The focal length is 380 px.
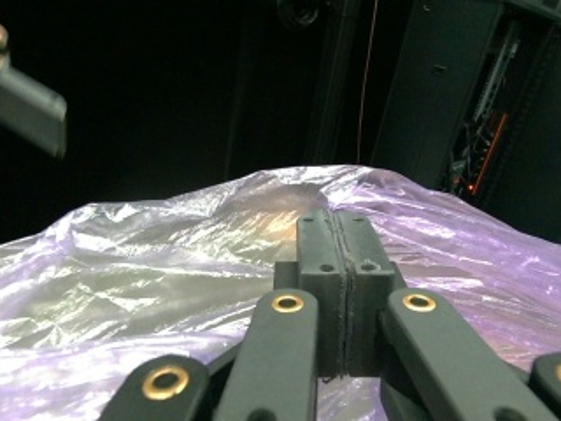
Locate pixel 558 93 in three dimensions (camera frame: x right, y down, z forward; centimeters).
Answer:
(110.0, -46.1, 145.0)

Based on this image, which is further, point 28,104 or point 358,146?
point 358,146

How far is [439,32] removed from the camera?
1.348 m

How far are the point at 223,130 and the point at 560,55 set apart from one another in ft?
4.492

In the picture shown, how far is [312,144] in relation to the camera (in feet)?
5.090

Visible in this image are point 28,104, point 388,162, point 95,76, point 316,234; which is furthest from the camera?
point 388,162

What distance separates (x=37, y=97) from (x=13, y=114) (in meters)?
0.019

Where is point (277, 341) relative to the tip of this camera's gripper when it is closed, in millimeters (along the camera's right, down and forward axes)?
(-14, 13, -50)

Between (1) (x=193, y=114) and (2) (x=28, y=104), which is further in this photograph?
(1) (x=193, y=114)

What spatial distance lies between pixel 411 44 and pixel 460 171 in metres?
0.672

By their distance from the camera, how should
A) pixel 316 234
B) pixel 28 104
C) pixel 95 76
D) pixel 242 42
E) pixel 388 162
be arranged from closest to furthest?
1. pixel 316 234
2. pixel 28 104
3. pixel 95 76
4. pixel 242 42
5. pixel 388 162

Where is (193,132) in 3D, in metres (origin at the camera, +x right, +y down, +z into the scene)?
(-0.303, -0.274, 1.353)

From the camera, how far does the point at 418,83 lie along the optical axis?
4.697 ft

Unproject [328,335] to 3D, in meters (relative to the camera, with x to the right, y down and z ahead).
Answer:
(0.010, 0.027, 0.082)

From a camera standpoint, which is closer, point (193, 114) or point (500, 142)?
point (193, 114)

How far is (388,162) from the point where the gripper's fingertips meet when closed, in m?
1.547

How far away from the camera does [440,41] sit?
1.350 metres

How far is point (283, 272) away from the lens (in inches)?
3.65

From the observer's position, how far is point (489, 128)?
178.1cm

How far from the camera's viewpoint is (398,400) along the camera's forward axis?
6.8 cm

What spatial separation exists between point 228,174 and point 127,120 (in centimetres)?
42.7

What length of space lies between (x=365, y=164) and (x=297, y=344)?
64.81 inches

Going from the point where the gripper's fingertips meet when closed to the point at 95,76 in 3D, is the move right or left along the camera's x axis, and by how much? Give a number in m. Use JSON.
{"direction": "left", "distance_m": 0.543}

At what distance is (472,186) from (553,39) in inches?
27.52

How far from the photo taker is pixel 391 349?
0.237 ft

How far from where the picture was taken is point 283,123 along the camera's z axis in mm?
1506

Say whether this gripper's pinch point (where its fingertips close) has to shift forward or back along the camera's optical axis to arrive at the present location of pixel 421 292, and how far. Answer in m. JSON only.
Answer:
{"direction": "back", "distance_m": 0.038}
